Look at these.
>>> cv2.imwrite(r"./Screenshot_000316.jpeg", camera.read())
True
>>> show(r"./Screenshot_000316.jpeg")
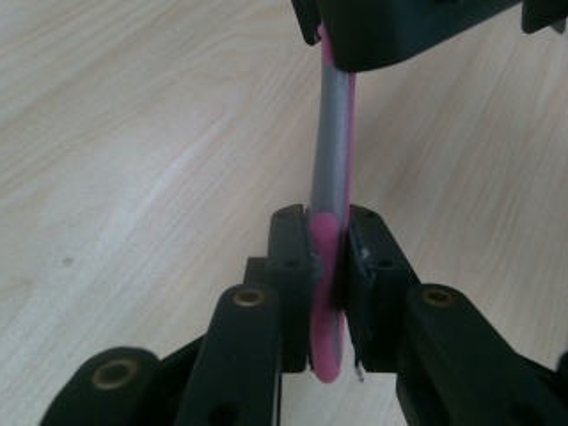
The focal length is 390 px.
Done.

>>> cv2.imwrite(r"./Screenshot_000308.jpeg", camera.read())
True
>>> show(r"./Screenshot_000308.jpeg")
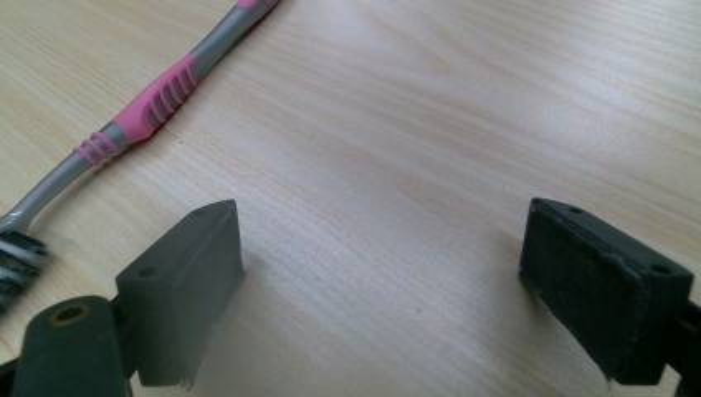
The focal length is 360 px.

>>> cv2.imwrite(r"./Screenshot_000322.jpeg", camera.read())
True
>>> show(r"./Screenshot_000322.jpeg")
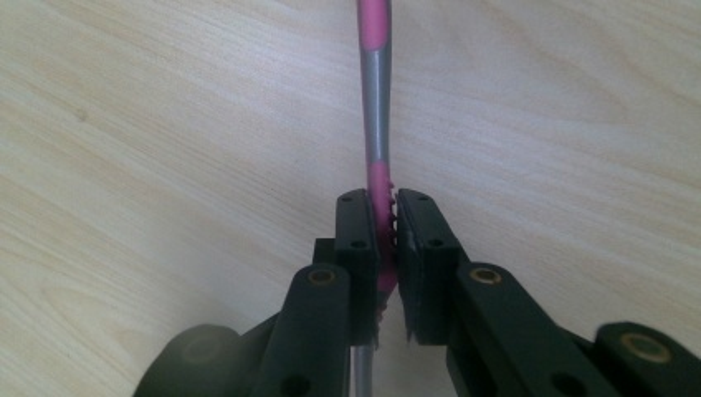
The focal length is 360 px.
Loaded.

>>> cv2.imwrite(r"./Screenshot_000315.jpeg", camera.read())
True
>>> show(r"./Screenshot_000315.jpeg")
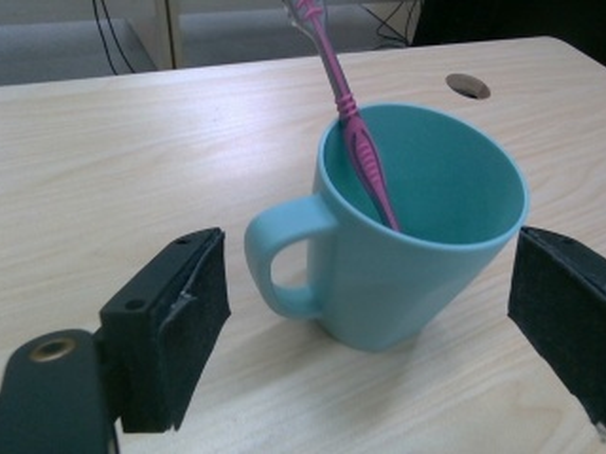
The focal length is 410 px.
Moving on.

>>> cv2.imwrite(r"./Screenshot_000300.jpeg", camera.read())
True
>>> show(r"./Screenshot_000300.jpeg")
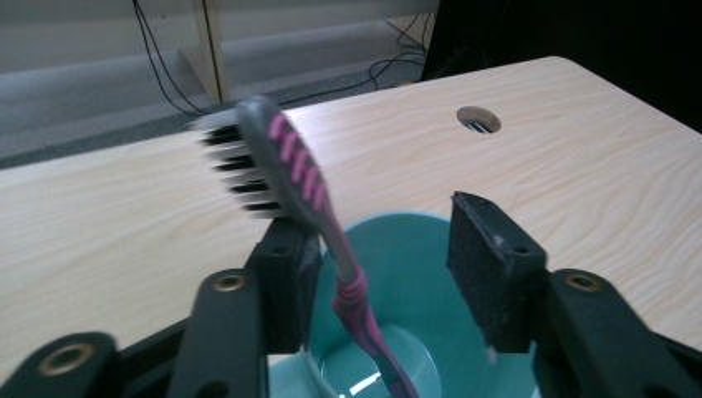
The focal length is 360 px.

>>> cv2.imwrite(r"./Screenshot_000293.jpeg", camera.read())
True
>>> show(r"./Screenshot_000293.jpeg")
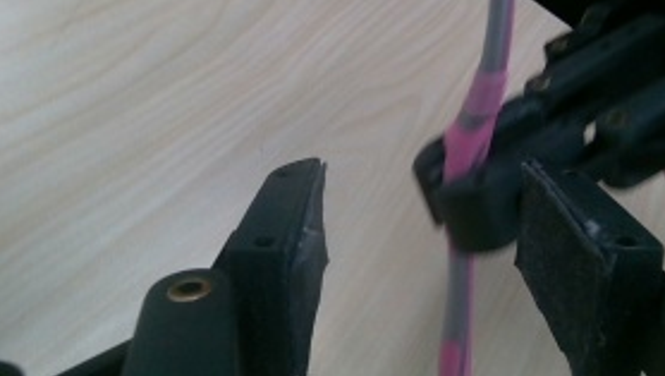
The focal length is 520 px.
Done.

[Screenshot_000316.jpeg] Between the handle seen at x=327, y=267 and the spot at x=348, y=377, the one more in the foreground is the handle seen at x=327, y=267.
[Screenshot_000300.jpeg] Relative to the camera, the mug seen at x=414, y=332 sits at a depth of 8 inches.
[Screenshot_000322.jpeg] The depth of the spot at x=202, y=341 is 2 inches.
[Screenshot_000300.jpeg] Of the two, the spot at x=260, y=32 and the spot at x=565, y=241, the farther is the spot at x=260, y=32.
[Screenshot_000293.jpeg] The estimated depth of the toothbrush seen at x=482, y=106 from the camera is 4 inches.
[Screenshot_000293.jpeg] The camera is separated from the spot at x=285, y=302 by 3 inches.
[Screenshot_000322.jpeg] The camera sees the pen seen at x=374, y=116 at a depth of 3 inches.
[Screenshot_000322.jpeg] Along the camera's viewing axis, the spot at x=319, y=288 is 3 inches out.
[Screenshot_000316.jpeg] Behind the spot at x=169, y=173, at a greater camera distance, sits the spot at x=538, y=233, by 3 inches.
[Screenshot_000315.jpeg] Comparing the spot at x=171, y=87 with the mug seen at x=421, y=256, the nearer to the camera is the mug seen at x=421, y=256.
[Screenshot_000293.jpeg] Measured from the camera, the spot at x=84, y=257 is 9 inches away.
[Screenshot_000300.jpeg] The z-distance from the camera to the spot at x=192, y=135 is 13 inches.
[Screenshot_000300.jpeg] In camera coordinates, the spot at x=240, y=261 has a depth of 10 inches.
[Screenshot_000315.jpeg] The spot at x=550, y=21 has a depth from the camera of 44 inches.
